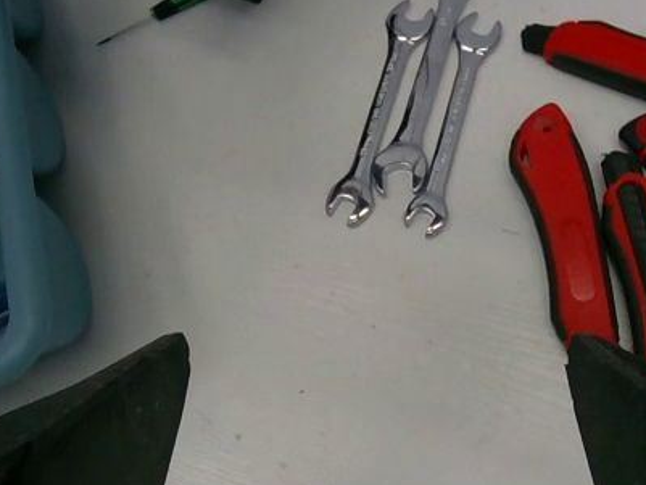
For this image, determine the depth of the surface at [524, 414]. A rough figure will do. ~318 millimeters
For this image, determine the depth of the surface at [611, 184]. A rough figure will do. ~326 millimeters
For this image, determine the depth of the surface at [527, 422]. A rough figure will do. ~316 millimeters
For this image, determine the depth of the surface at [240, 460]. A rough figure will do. ~360 millimeters
